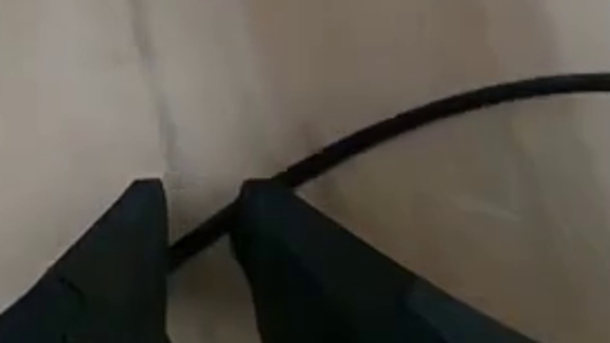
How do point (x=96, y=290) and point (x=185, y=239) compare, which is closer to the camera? Point (x=96, y=290)
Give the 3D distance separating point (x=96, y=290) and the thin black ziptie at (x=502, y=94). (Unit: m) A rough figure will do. Around 0.06 m
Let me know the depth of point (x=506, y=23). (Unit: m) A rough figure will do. Around 0.10 m
